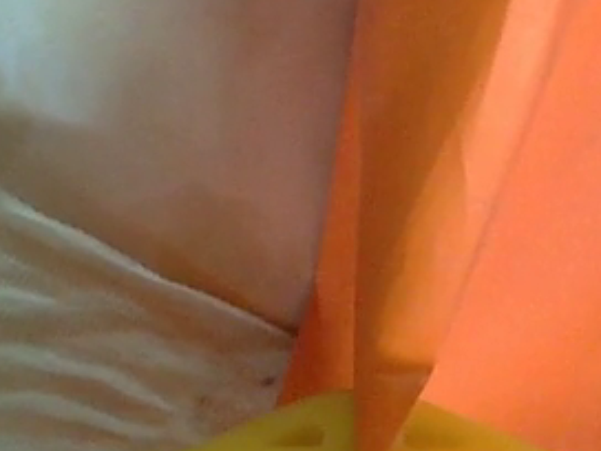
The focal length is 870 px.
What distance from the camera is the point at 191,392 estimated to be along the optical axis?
0.124m

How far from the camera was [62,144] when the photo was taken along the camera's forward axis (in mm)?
86

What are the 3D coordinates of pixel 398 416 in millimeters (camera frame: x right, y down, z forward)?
(9, 18, 84)

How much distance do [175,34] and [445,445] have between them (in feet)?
0.158

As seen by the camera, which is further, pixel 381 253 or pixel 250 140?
pixel 250 140

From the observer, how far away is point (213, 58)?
0.096 m

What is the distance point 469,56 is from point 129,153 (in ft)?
0.122

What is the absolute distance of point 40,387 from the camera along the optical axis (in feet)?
0.331

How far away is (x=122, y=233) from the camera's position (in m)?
0.099

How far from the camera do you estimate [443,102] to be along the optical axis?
0.086 m

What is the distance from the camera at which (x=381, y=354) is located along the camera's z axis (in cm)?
8.5

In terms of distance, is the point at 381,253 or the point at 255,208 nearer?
the point at 381,253

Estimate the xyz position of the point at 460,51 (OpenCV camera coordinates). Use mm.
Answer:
(16, -17, 85)

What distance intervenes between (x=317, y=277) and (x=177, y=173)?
40mm

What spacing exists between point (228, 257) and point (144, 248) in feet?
0.052

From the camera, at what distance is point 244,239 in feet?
0.382

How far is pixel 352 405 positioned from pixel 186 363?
37 mm

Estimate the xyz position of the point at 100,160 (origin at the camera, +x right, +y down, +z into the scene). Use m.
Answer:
(-0.020, -0.007, 0.091)

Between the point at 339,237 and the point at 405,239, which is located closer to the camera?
the point at 405,239

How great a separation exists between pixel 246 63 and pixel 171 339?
3.8cm

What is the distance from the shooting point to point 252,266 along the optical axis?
0.121 m
